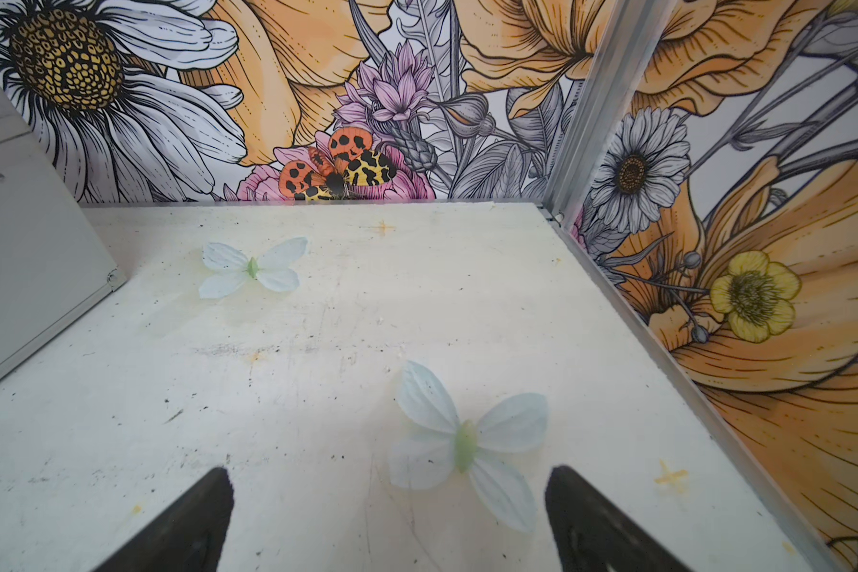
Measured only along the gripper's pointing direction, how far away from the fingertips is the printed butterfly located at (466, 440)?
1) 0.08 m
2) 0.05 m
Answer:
1) 0.08 m
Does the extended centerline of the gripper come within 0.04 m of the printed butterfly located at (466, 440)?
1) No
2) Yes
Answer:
1) No
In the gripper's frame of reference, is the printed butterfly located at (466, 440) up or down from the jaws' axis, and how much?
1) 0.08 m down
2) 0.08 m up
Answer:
1) 0.08 m down
